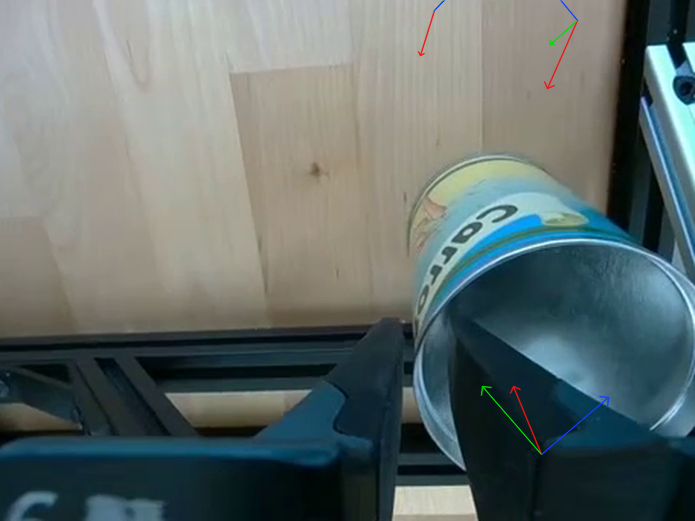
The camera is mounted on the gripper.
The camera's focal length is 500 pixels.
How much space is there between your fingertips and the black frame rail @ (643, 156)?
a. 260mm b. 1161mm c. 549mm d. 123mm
d
